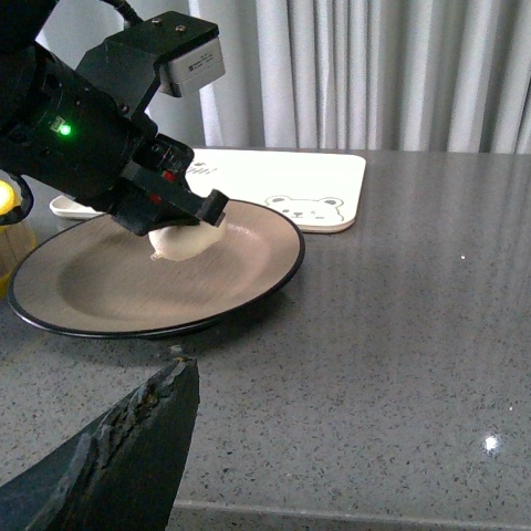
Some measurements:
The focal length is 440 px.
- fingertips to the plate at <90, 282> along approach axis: 8.9 in.
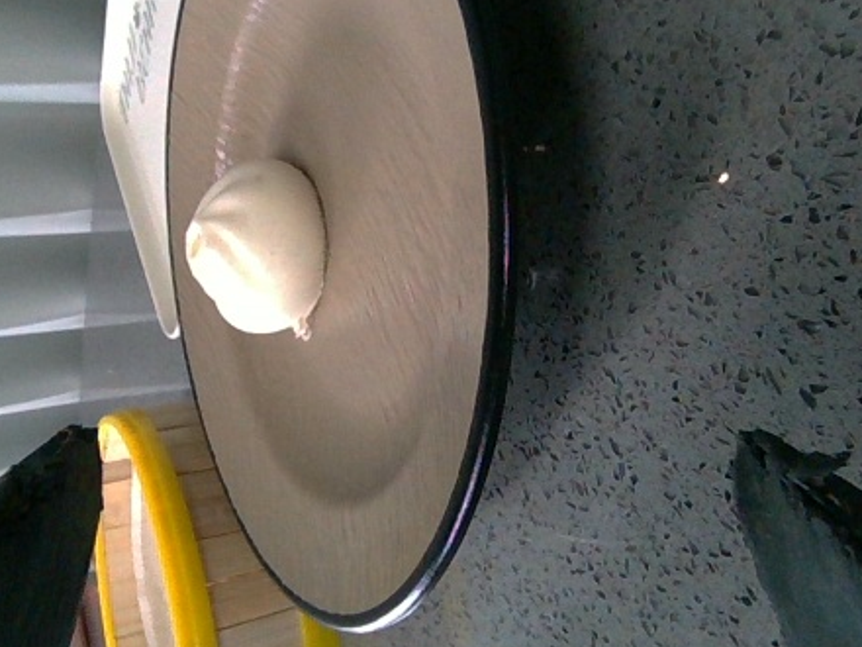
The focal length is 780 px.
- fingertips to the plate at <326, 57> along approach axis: 6.6 in.
